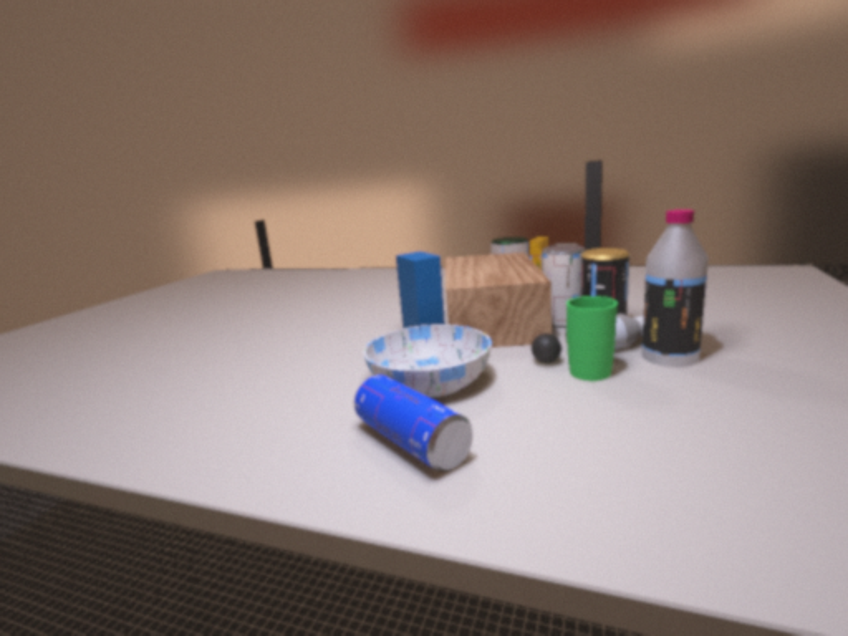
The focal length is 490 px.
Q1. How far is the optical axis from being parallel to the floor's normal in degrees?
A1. 73

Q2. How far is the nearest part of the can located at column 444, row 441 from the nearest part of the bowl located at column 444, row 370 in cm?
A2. 0.9

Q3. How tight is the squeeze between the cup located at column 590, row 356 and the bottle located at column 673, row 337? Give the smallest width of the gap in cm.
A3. 5.5

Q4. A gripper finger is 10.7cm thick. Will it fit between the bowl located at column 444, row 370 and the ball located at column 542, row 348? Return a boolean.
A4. false

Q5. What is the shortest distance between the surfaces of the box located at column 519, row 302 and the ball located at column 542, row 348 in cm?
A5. 4.6

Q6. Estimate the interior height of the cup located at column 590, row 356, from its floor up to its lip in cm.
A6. 8.9

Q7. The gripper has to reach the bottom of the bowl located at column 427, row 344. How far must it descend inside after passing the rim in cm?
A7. 4.1

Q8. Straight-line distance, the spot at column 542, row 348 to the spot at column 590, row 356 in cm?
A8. 6.9

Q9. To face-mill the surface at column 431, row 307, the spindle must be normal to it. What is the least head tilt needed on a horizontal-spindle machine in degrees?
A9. 0

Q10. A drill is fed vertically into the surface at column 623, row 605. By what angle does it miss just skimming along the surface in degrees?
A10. 1

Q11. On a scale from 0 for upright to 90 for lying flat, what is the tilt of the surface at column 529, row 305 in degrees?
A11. 0

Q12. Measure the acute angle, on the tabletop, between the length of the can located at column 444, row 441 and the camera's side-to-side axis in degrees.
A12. 52

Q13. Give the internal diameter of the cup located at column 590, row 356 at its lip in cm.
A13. 5.2

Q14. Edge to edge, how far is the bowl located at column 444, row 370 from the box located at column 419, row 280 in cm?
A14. 1.1

